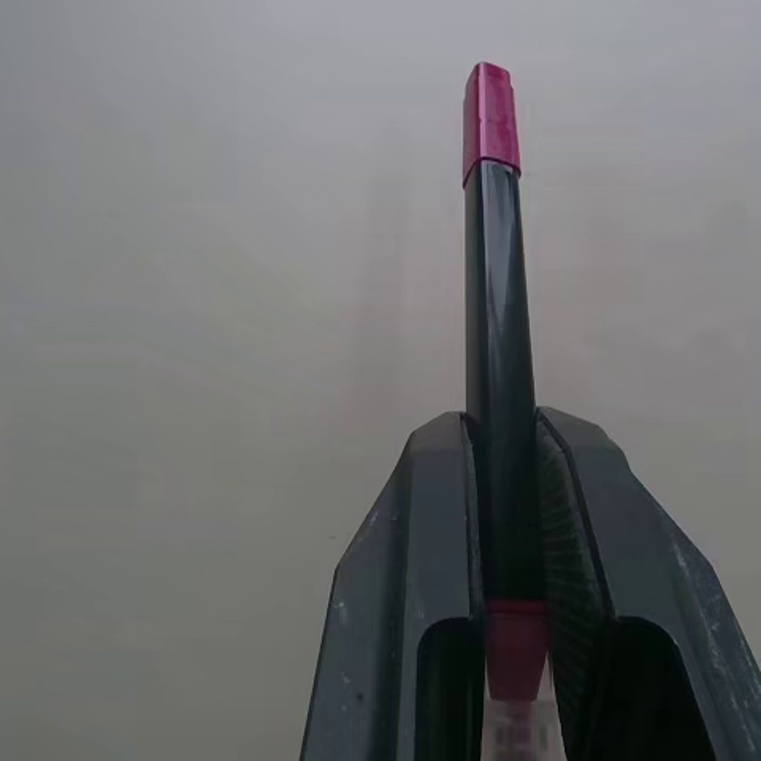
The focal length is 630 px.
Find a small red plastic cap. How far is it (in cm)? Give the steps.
Position in the image: (490, 121)
Edge pixels: (463, 122), (516, 122)
Size in the image = 516 - 463 = 53 px
Actual size ≈ 1.0 cm
Depth = focal length × actual size / size in the image = 630 × 1.0 / 53 = 11.9 cm
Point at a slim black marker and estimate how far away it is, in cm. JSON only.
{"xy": [500, 381], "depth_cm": 9.4}
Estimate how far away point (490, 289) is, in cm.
10.2
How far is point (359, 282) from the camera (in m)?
0.16
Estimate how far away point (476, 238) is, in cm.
10.6
